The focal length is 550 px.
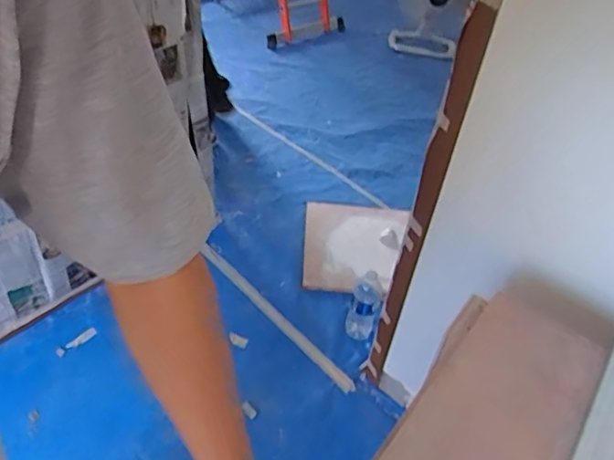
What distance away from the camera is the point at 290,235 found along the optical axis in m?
2.045

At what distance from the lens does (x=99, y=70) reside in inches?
11.43

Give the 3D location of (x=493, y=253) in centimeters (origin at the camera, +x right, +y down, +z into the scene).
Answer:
(37.4, 4.7, 109.8)

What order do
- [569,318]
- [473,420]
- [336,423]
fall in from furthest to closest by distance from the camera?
[336,423], [569,318], [473,420]

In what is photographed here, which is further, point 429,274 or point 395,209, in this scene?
point 395,209

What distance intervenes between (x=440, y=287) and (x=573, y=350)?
1.703 ft

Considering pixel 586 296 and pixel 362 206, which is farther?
pixel 362 206

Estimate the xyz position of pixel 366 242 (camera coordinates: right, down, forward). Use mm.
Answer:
(218, 45, 2001)

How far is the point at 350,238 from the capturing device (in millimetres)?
2012

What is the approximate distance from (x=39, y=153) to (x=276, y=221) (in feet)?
5.913

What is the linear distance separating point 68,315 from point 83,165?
1471mm

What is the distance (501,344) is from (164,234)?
570mm

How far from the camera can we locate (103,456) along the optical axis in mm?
1381

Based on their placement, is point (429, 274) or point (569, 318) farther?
point (429, 274)

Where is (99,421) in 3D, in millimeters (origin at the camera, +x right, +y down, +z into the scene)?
(-555, 511, 1464)

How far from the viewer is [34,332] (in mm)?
1565

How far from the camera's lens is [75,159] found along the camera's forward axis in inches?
12.29

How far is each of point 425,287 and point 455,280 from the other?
0.325 ft

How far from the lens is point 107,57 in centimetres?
29.6

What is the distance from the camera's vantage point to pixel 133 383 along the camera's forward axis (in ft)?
5.115

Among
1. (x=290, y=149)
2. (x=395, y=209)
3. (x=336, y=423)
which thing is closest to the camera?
(x=336, y=423)

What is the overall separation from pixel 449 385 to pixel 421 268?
0.590 metres

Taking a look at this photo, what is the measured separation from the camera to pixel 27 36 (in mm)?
260
